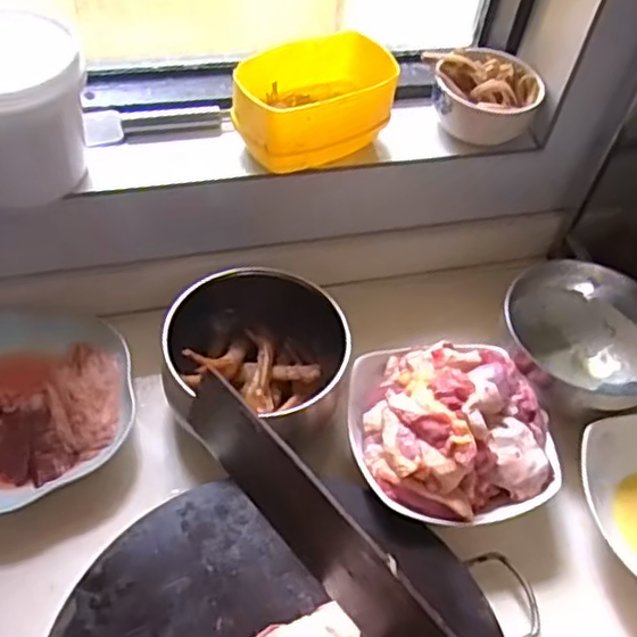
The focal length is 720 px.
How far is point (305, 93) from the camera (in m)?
0.618
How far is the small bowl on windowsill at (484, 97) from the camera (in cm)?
70.4
